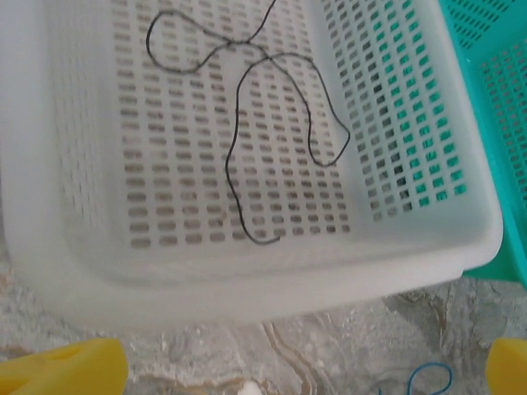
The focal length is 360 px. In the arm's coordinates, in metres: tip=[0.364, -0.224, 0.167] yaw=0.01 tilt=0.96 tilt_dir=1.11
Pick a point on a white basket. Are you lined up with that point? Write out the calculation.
White basket: at (276, 282)
Where the gripper would land if lowered vertically: (167, 361)
Offset right in the image ≈ 0.014 m
Offset up in the image ≈ 0.029 m
Image right, in the arm's axes = (cos(yaw), sin(yaw)) = (cos(0.01), sin(0.01)) = (1.000, 0.010)
Image up, in the arm's axes = (-sin(yaw), cos(yaw)) = (-0.010, 1.000)
Move = offset right · image right + offset up · image up = 0.014 · (1.000, 0.010) + 0.029 · (-0.010, 1.000) = (0.014, 0.029) m
New position = tip + move = (0.364, -0.224) + (0.014, 0.029) = (0.378, -0.195) m
Length of the move = √(0.014² + 0.029²) = 0.032 m
Lined up (within 0.02 m)? 0.032 ≥ 0.02, so no
